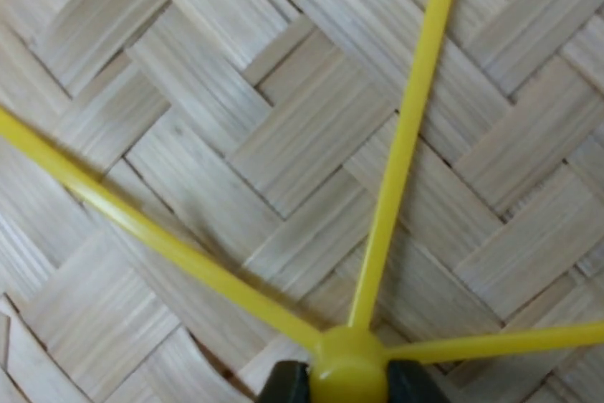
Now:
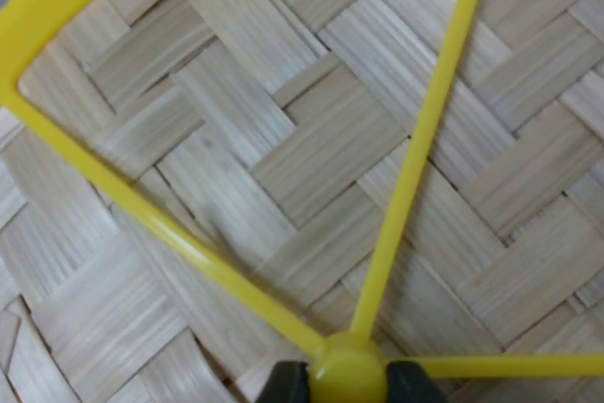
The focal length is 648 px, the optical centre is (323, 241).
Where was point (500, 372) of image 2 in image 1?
moved
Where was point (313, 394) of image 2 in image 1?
on the gripper
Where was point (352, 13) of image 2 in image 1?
out of view
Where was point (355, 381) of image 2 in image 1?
moved
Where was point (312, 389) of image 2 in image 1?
on the gripper
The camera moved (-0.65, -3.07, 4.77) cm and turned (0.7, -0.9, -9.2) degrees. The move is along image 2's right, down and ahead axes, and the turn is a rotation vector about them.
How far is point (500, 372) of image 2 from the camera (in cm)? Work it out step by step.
Same point in image 1: it moved, so can't triangulate
Depth ≈ 12.1 cm
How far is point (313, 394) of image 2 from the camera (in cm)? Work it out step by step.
Same point in image 1: it moves with the camera, so can't triangulate
Depth ≈ 10.7 cm
